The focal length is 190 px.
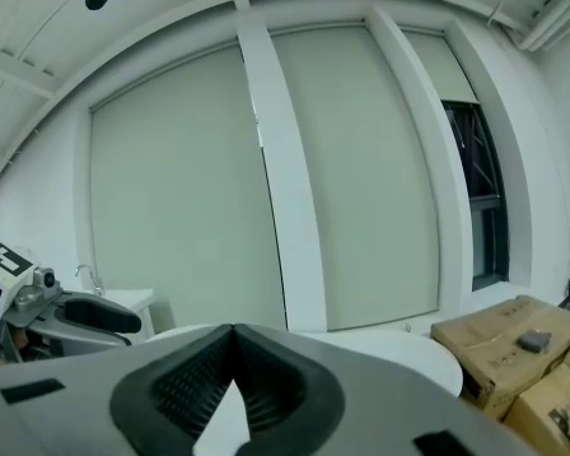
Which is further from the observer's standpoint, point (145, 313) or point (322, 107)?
point (322, 107)

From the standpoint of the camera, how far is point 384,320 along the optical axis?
1.110 meters

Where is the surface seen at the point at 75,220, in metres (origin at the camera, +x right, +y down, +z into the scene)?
(-1.586, -0.048, 0.934)

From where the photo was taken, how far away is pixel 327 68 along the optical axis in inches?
42.59

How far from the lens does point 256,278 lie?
1118mm

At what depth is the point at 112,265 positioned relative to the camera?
109.5 cm

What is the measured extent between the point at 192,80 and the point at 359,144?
122.5cm

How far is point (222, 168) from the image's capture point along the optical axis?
1098 mm

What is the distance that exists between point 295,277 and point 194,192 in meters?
0.787

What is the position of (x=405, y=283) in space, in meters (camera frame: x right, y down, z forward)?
(0.733, 0.326, 1.104)

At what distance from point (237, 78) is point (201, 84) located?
0.263 metres

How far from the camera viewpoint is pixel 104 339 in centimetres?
11.3

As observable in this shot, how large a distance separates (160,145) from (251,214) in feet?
2.677

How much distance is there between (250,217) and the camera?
1.110 metres

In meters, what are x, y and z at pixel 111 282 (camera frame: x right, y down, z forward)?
(-1.340, 0.450, 1.097)

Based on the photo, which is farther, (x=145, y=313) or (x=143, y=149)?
(x=143, y=149)

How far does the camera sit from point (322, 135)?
109.4 cm

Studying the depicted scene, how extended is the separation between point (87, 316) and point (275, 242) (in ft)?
3.257

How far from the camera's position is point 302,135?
109.8cm

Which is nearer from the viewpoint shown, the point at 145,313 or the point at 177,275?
the point at 145,313

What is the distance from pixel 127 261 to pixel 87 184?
806 mm
